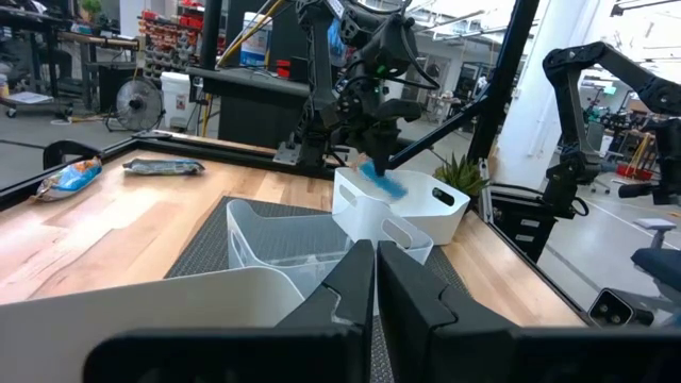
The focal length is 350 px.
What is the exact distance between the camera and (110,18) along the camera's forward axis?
312.5 centimetres

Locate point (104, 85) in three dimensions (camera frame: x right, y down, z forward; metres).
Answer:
(-2.167, -0.994, 3.095)

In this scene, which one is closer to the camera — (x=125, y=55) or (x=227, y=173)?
(x=227, y=173)

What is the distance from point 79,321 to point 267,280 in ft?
0.392

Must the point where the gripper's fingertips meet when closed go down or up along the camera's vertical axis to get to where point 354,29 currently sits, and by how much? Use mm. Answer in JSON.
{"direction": "up", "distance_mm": 267}

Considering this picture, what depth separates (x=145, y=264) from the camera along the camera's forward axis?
39.3 cm

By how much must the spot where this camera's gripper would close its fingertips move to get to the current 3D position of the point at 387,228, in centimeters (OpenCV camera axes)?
(4.4, 2.2, 31.5)

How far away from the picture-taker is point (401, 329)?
75mm

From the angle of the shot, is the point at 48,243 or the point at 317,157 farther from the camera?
the point at 317,157

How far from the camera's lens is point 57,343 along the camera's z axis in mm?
205

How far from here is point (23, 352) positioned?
7.75 inches

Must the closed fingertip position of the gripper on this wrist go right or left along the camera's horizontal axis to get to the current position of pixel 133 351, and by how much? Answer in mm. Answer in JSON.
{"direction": "left", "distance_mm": 31}

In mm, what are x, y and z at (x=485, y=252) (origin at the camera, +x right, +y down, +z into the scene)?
(227, 92, 548)

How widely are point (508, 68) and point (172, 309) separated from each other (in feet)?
2.379

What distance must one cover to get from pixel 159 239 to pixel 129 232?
41 millimetres

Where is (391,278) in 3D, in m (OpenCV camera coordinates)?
(0.011, 0.020, 0.083)

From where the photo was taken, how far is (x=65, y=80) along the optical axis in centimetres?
328.8

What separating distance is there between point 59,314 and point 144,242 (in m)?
0.239

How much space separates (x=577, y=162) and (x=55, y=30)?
404.2 cm

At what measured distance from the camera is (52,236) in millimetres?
402

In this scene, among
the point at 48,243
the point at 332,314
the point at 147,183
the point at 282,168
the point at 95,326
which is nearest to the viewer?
the point at 332,314

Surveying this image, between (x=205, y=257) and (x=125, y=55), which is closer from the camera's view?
(x=205, y=257)

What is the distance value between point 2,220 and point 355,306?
0.540 m

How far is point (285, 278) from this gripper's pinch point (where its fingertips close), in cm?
17.3

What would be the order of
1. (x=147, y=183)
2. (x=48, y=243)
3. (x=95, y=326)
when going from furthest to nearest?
1. (x=147, y=183)
2. (x=48, y=243)
3. (x=95, y=326)

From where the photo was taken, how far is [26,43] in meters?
3.010

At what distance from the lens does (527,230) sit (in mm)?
854
